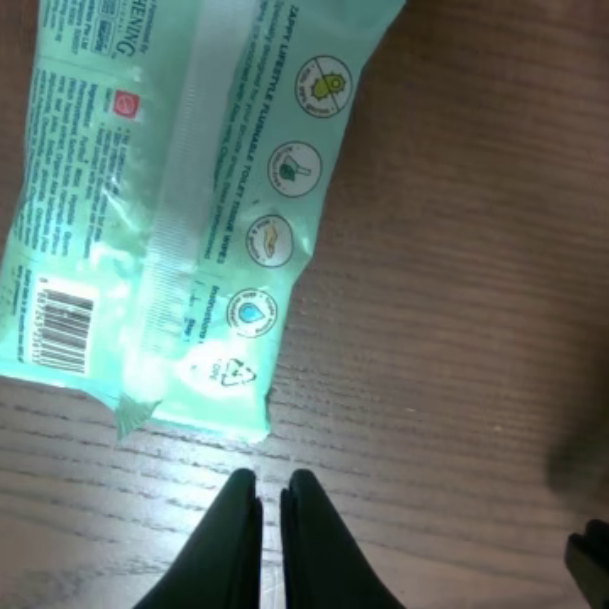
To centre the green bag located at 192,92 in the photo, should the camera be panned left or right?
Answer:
left
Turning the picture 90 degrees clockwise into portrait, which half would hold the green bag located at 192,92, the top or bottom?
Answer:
top
